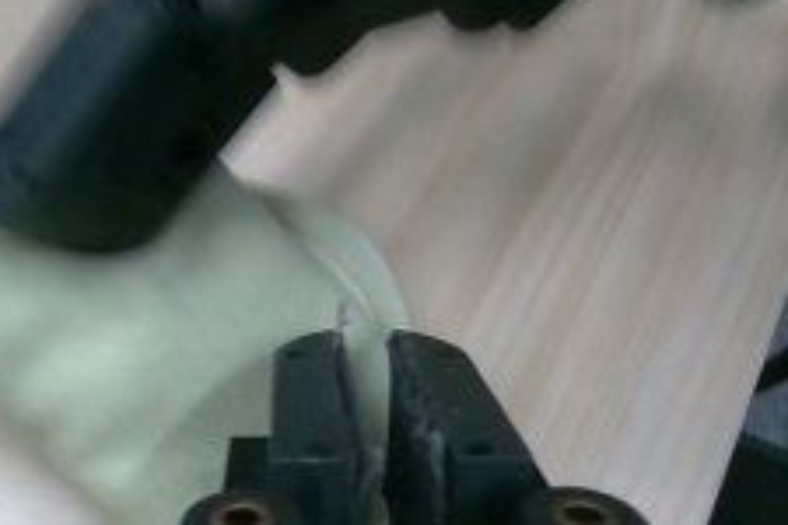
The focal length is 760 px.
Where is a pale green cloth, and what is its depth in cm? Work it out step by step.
Position in the image: (117, 344)
Edge pixels: (18, 423), (248, 187)
Apparent size = √((248 − 18)² + (423 − 187)²) = 330 px
True size ≈ 4.6 cm
Distance = focal length × true size / apparent size = 760 × 4.6 / 330 = 10.6 cm
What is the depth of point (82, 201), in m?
0.10
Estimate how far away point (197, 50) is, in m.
0.09
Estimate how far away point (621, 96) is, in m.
0.18
